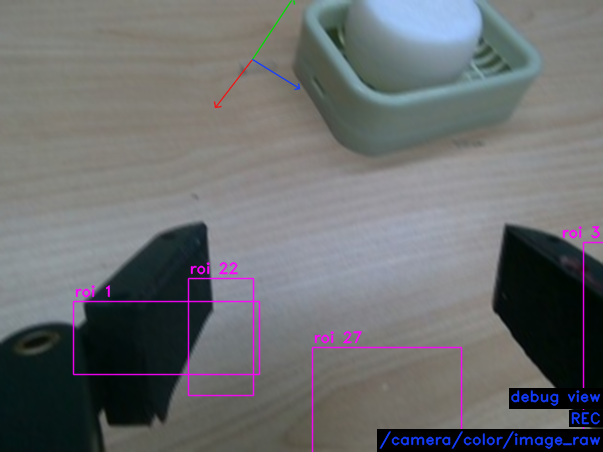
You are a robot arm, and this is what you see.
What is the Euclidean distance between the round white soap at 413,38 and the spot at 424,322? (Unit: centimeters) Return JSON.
{"estimate_cm": 12.5}
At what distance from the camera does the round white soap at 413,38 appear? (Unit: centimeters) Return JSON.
{"estimate_cm": 18.1}
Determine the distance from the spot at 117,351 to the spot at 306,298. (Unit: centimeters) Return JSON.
{"estimate_cm": 10.4}
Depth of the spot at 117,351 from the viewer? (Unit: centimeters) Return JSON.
{"estimate_cm": 6.6}
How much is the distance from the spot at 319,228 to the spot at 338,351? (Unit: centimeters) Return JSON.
{"estimate_cm": 5.4}
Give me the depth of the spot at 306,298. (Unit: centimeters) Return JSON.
{"estimate_cm": 16.5}
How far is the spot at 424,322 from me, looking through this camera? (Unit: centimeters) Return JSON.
{"estimate_cm": 16.6}
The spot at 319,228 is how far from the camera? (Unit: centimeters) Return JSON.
{"estimate_cm": 18.2}
